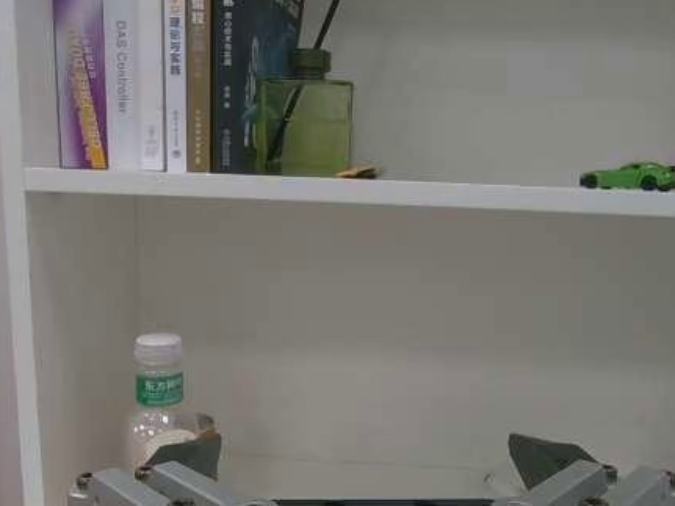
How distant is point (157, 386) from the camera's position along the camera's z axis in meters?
0.521

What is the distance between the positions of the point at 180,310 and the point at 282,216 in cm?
16.9

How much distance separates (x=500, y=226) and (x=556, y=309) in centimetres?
12.0

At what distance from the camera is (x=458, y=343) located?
0.732 metres

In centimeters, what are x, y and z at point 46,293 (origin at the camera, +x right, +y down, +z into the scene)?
(-25.0, 3.5, 52.4)

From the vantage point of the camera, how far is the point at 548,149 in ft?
2.305

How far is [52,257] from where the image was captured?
0.533 m

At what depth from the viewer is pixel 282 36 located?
0.646 m

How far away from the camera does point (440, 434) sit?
2.443 feet

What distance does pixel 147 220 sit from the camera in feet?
2.403

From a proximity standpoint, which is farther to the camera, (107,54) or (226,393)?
(226,393)

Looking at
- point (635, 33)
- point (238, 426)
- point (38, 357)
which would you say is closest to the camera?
point (38, 357)

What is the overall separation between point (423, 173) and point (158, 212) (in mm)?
311

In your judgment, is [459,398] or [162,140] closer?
[162,140]

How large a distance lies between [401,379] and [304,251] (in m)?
0.194

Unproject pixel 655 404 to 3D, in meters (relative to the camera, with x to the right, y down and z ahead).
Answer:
(0.383, 0.184, 0.729)

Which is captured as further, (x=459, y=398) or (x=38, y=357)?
(x=459, y=398)

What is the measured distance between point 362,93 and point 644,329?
16.84 inches

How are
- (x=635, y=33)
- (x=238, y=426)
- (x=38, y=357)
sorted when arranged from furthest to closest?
(x=238, y=426) → (x=635, y=33) → (x=38, y=357)

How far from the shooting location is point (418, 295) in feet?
2.386

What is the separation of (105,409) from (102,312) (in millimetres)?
108

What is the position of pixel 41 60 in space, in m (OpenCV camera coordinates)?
(-0.241, -0.156, 0.513)

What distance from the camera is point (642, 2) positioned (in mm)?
681
